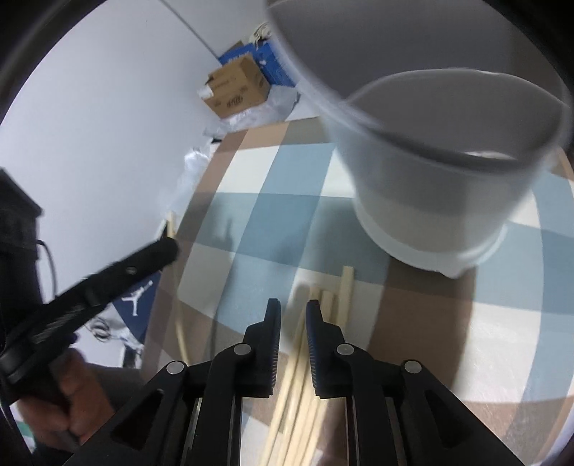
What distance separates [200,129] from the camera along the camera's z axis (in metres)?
0.89

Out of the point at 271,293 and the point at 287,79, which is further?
the point at 287,79

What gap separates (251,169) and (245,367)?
0.20 m

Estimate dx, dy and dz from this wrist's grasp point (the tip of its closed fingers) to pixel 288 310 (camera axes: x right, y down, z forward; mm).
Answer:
(-4, 7, 23)

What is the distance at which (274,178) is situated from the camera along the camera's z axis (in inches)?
8.00

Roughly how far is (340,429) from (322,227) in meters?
0.15

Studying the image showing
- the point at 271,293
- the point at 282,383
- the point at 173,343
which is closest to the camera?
the point at 282,383

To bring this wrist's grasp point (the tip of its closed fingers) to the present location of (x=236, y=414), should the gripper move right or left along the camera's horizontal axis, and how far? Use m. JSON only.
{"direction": "left", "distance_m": 0.018}

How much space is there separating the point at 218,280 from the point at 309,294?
8.7 cm

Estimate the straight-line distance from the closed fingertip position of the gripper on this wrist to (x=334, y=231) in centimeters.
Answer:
6.5

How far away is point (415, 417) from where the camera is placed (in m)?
0.04

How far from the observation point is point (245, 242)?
0.19 meters

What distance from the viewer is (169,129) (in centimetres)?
76.1

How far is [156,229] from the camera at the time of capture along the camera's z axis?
0.86 m

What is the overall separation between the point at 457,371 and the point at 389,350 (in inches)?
1.96

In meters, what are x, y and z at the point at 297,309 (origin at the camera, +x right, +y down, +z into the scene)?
(0.003, 0.042, 0.150)

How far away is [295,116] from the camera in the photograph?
883 mm

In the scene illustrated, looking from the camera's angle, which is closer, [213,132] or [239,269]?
[239,269]

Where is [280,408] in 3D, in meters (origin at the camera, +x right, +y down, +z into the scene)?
(-0.009, 0.110, 0.124)

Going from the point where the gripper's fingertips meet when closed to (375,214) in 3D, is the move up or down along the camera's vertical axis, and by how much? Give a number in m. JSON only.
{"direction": "up", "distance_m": 0.054}

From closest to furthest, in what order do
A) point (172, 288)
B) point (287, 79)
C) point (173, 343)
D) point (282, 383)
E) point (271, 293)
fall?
1. point (282, 383)
2. point (271, 293)
3. point (173, 343)
4. point (172, 288)
5. point (287, 79)

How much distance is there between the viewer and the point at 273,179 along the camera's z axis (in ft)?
0.67

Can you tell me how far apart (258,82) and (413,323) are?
40.76 inches

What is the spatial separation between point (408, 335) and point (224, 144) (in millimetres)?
296

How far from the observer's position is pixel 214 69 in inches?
31.70

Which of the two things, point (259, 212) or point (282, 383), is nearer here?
point (282, 383)

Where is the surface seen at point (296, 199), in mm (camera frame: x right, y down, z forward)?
(3, -42, 183)
